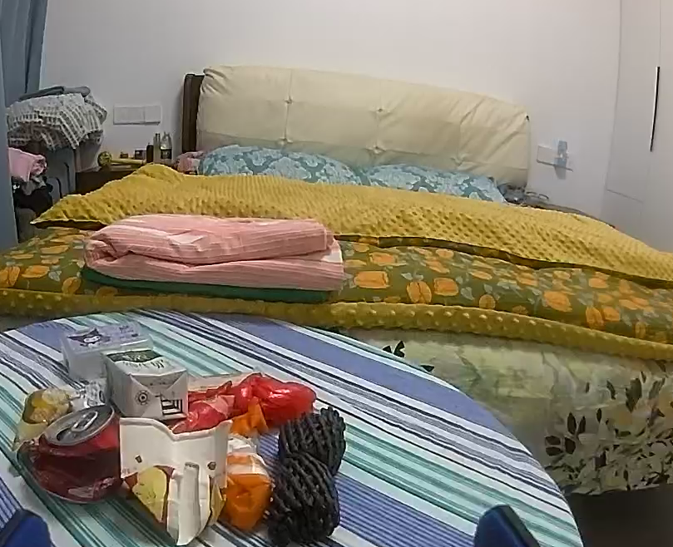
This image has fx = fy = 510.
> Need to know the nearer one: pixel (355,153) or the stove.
No stove in view.
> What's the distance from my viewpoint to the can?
0.292 meters.
